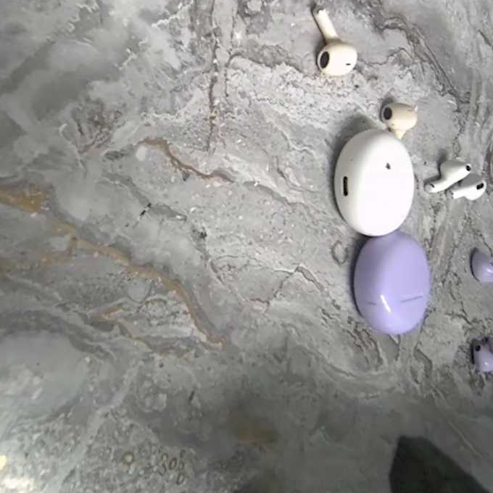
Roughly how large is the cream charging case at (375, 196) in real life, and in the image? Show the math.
True span ≈ 4.7 cm
Opposite edges: (367, 131), (380, 234)
Apparent span = √((380 − 367)² + (234 − 131)²) = 104 px
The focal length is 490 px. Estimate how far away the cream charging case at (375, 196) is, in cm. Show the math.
Depth = focal length × true span ÷ apparent span = 490 × 4.7 ÷ 104 = 22.1 cm
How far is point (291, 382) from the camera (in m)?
0.224
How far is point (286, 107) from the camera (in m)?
0.223
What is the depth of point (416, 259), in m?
0.249
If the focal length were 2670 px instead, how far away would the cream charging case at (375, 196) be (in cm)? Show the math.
Depth = focal length × true span ÷ apparent span = 2670 × 4.7 ÷ 104 = 120.7 cm
